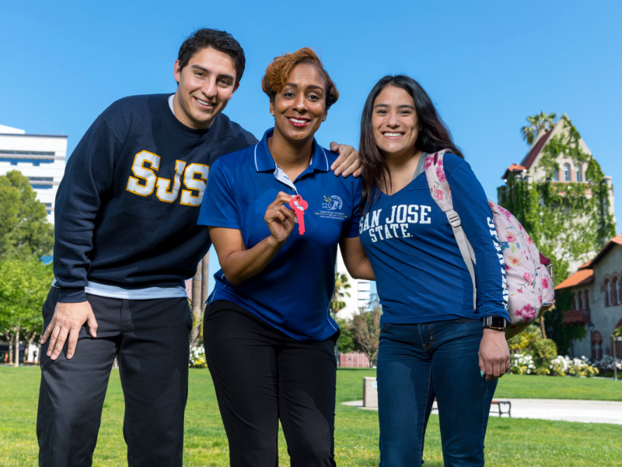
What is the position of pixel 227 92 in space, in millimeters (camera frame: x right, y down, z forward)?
(-493, -832, 3514)

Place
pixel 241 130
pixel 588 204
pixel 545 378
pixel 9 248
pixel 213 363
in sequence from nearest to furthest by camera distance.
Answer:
pixel 213 363 → pixel 241 130 → pixel 545 378 → pixel 588 204 → pixel 9 248

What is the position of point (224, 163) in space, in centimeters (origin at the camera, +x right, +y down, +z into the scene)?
(-47, -38, 320)

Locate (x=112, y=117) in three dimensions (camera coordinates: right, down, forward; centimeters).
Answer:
(-115, -67, 342)

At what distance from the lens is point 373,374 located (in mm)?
32812

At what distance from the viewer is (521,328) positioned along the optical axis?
3.26 metres

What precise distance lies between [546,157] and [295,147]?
55.4 meters

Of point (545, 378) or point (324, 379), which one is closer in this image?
point (324, 379)

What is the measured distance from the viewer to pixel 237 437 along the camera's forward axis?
2858mm

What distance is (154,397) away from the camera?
338 cm

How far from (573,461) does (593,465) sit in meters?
0.38

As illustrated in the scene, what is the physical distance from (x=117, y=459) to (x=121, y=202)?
5.26 metres

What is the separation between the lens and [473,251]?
3121mm

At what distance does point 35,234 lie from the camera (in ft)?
224

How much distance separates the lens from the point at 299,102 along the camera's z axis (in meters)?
3.12

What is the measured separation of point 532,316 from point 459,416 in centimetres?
66

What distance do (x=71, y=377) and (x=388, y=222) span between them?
1.93 m

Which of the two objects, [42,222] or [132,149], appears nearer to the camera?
[132,149]

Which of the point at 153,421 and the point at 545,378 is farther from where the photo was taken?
the point at 545,378

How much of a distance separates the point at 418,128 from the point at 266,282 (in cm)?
128

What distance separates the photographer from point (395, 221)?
10.6ft

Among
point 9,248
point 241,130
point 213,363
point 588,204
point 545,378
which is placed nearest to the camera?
point 213,363

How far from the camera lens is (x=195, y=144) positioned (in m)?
3.56
